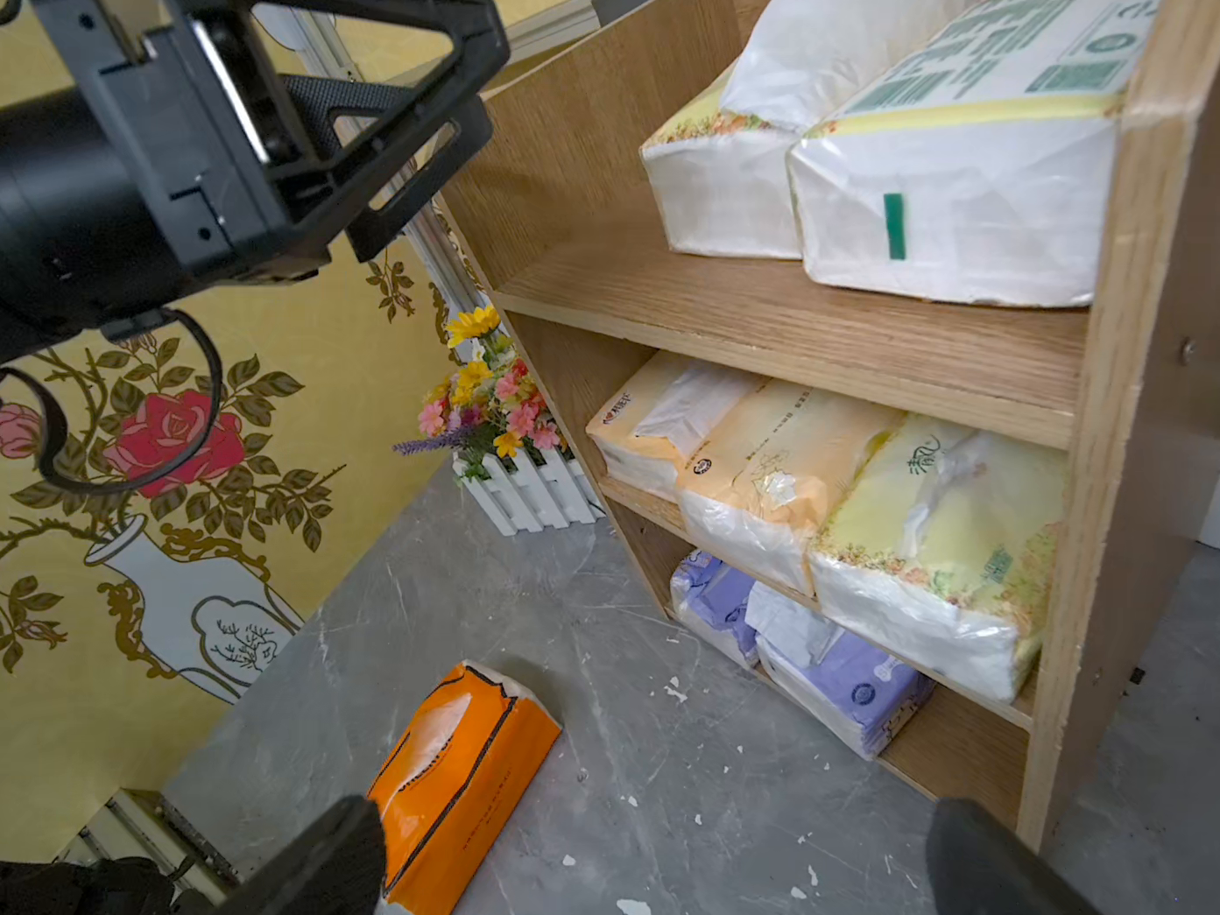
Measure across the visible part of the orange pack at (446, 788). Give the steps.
Actual size: about 10.1 cm
Edges: (390, 754), (505, 823)
Size in pixels = sqrt((505 - 390)^2 + (823 - 754)^2) = 134 px
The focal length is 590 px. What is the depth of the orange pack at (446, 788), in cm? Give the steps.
Depth = focal length * actual size / size in pixels = 590 * 10.1 / 134 = 44.5 cm
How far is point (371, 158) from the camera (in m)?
0.159
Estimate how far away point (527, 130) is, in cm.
33.3
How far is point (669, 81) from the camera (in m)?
0.384
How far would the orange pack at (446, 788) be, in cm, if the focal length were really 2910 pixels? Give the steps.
Depth = focal length * actual size / size in pixels = 2910 * 10.1 / 134 = 219.3 cm
